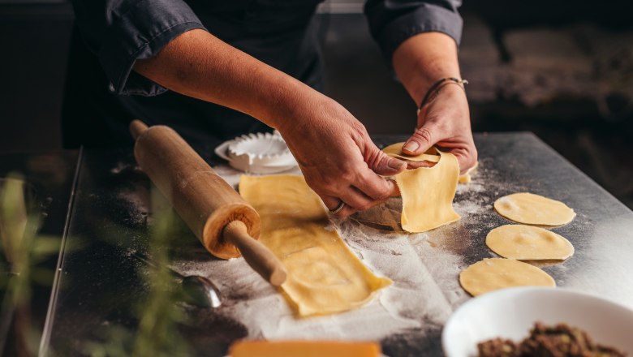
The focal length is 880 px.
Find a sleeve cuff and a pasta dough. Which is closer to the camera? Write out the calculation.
Sleeve cuff: pixel (419, 26), depth ≈ 133.1 cm
Pasta dough: pixel (307, 247), depth ≈ 103.1 cm
Compare the depths: 103.1 < 133.1
Closer: pasta dough
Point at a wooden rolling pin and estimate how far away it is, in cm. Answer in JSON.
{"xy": [203, 200], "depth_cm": 99.6}
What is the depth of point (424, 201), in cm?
107.7
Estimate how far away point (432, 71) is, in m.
1.281
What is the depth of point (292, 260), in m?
0.994
